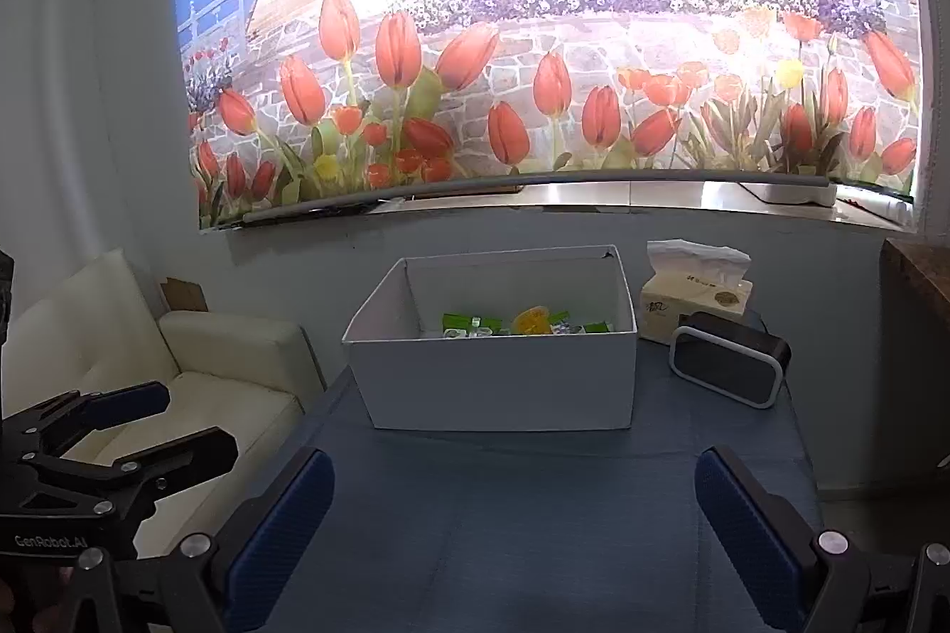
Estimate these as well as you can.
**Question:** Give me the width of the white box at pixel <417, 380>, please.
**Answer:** 11.0 inches

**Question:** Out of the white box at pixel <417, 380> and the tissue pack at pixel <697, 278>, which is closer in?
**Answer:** The white box

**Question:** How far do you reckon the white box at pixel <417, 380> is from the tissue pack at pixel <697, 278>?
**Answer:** 14.1 inches

